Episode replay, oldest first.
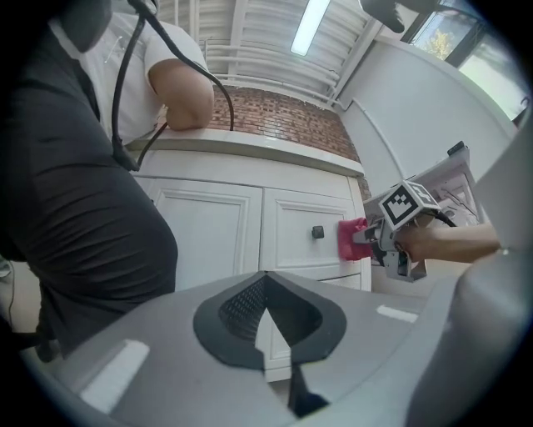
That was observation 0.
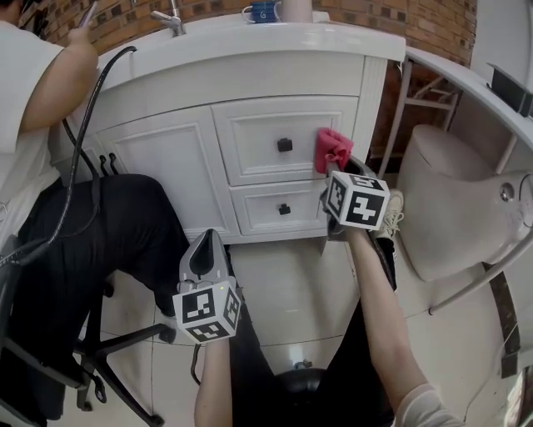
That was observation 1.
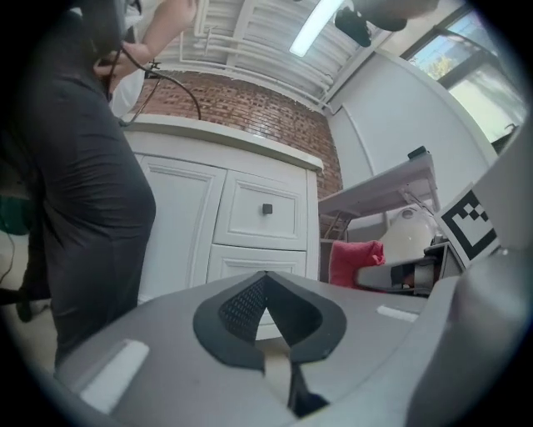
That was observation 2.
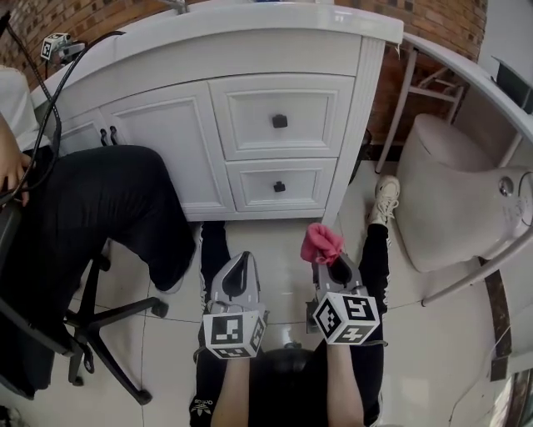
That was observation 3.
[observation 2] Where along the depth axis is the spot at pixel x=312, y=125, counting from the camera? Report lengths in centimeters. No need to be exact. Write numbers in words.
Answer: One hundred fifty-one centimetres
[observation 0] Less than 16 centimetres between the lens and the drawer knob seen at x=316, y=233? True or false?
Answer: False
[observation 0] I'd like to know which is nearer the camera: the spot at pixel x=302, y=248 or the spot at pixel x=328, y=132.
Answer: The spot at pixel x=302, y=248
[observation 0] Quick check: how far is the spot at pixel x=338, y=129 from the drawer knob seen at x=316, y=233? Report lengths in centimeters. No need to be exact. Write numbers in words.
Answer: One hundred ninety centimetres
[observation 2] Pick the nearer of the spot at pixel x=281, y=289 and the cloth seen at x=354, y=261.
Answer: The spot at pixel x=281, y=289
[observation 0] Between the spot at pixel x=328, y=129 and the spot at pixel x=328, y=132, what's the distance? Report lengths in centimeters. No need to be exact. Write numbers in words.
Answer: Eight centimetres
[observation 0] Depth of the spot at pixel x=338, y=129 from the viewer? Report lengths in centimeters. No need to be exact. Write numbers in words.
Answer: One hundred forty-four centimetres
